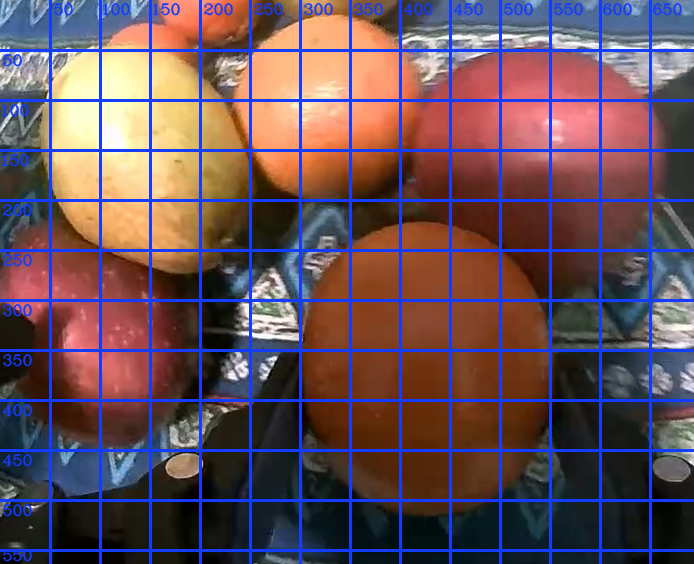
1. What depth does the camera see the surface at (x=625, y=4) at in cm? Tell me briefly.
Roughly 18.3 cm.
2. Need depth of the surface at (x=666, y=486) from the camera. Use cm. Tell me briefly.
The surface at (x=666, y=486) sits about 6.4 cm away.
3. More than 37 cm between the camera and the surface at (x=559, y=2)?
No
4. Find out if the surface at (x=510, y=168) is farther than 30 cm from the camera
No
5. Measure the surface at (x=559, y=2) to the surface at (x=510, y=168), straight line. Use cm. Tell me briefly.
That's roughly 12.7 cm.
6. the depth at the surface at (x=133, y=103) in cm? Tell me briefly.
12.3 cm or so.
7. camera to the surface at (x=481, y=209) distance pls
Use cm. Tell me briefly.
Approximately 12.7 cm.
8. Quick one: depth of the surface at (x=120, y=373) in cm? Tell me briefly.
The depth is 13.1 cm.
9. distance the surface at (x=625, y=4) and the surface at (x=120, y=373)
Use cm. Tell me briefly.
Just about 23.9 cm.
